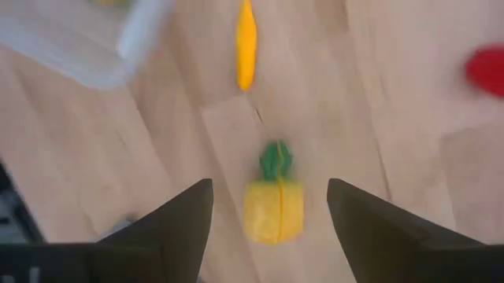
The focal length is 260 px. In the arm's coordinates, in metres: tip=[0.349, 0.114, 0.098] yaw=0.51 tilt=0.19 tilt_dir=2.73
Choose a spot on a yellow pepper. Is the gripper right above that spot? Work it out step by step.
Yellow pepper: pixel (247, 28)
Going straight down, the gripper lands at: (278, 139)
Offset right in the picture ≈ -0.024 m
Offset up in the picture ≈ 0.084 m
Picture right, in the arm's axes = (cos(yaw), sin(yaw)) = (cos(0.51), sin(0.51)) = (0.873, 0.488)
Picture up, in the arm's axes = (-sin(yaw), cos(yaw)) = (-0.488, 0.873)
Move = offset right * picture right + offset up * picture up = -0.024 * (0.873, 0.488) + 0.084 * (-0.488, 0.873) = (-0.062, 0.062) m
Goal = tip + move = (0.349, 0.114) + (-0.062, 0.062) = (0.287, 0.176) m
Distance to move = sqrt((-0.062)^2 + 0.062^2) = 0.088 m
Lined up (within 0.02 m)? 0.088 >= 0.02, so no
